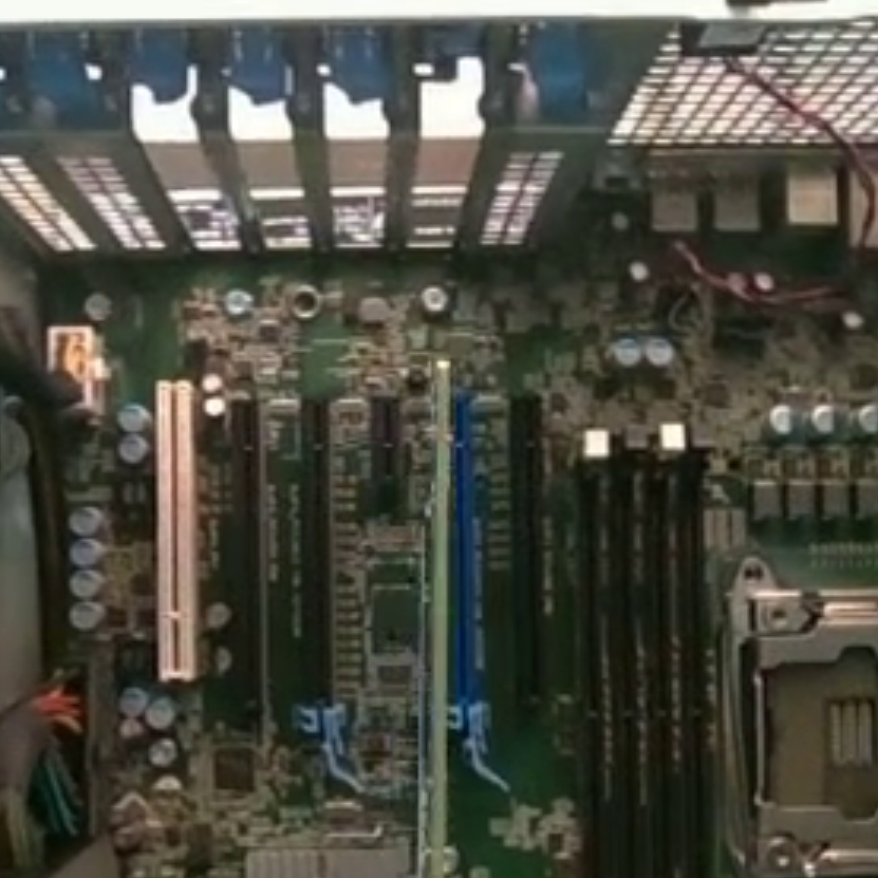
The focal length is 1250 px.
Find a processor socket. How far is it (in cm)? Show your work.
Pixel: (863, 781)
Edges: (860, 594), (860, 876)
Span in the image = 876 − 594 = 282 px
Real span ≈ 8.3 cm
Depth = focal length × real span / span in the image = 1250 × 8.3 / 282 = 36.8 cm
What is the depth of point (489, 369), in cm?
37.1
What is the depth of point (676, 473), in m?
0.366
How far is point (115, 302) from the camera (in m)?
0.370
